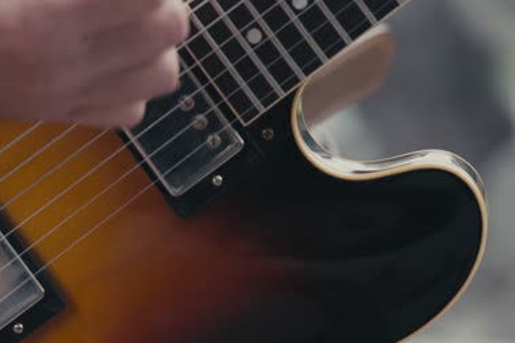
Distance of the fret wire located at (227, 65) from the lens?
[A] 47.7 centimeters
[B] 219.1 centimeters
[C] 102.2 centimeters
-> [A]
